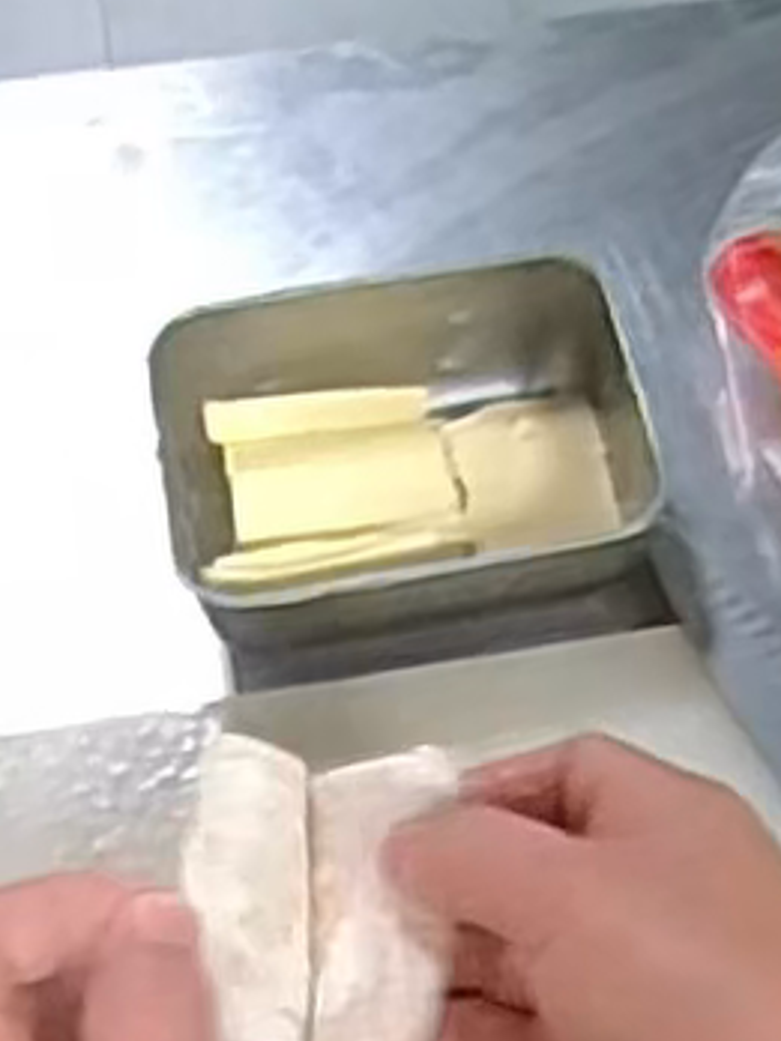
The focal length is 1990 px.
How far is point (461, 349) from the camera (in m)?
0.543
